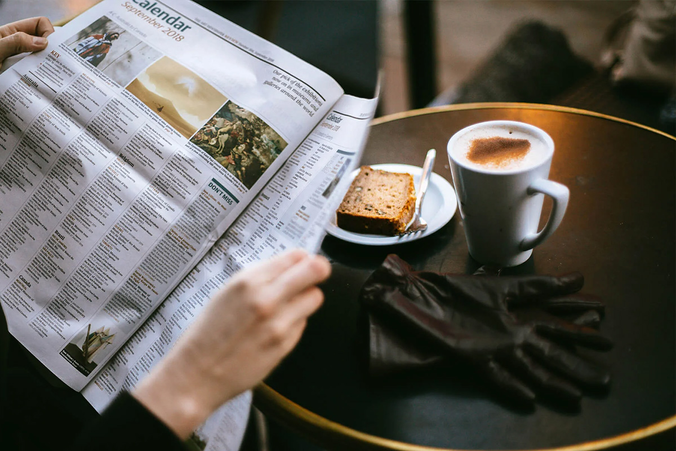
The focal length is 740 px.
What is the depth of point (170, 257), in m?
0.669
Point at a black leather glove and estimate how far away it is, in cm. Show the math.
Position in the image: (485, 326)
Edges: (361, 301), (611, 346)
Span in the image = sqrt((611 - 361)**2 + (346 - 301)**2) = 254 px
True span ~ 20.7 cm
Distance = focal length * true span / span in the image = 740 * 20.7 / 254 = 60.3 cm
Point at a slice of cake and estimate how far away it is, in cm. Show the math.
Position in the image: (378, 203)
Edges: (336, 219), (414, 188)
Span in the image = sqrt((414 - 336)**2 + (219 - 188)**2) = 84 px
True span ~ 8.6 cm
Distance = focal length * true span / span in the image = 740 * 8.6 / 84 = 75.8 cm
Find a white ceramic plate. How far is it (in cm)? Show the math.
Position in the image: (430, 209)
Edges: (336, 237), (453, 190)
Span in the image = sqrt((453 - 336)**2 + (237 - 190)**2) = 126 px
True span ~ 13.1 cm
Distance = focal length * true span / span in the image = 740 * 13.1 / 126 = 76.9 cm
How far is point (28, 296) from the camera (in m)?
0.688
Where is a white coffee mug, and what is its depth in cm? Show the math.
Position in the image: (505, 195)
Edges: (498, 120), (511, 265)
Span in the image = sqrt((511 - 498)**2 + (265 - 120)**2) = 146 px
True span ~ 13.1 cm
Distance = focal length * true span / span in the image = 740 * 13.1 / 146 = 66.4 cm
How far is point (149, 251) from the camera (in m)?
0.669
